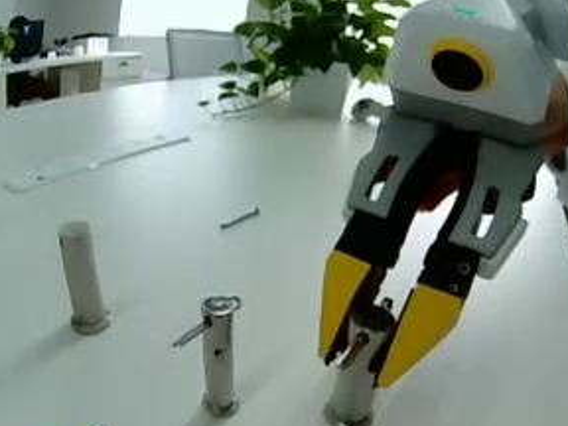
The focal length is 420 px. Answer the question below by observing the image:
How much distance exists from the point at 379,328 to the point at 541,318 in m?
0.209

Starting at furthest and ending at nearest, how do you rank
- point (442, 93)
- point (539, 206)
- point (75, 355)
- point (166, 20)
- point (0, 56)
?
point (166, 20)
point (0, 56)
point (539, 206)
point (75, 355)
point (442, 93)

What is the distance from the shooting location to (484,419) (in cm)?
19.0

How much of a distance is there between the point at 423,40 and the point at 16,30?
3766 millimetres

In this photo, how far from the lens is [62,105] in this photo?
874 mm

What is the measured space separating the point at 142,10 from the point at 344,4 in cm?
348.8

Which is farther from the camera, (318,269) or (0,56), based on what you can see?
(0,56)

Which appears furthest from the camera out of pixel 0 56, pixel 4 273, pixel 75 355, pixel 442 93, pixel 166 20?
pixel 166 20

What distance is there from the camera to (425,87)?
174 millimetres

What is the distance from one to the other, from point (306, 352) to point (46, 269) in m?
0.207

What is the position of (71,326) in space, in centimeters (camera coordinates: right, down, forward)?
(-13.5, 6.6, 23.2)

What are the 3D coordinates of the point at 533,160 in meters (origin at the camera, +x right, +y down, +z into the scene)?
(0.115, -0.027, 0.170)

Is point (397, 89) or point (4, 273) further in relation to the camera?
point (4, 273)

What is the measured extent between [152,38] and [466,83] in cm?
403.1

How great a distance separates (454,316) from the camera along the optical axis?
0.511ft

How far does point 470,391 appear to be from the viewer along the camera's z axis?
0.691 ft

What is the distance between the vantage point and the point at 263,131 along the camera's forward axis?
73.3 cm

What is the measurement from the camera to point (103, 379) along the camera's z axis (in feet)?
0.649

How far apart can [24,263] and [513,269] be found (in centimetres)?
43.3

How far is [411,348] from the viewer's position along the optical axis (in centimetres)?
15.8

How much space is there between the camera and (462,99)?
166 mm

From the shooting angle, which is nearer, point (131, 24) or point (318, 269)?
point (318, 269)

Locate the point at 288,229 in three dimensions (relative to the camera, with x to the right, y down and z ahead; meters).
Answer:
(0.005, 0.015, 0.382)
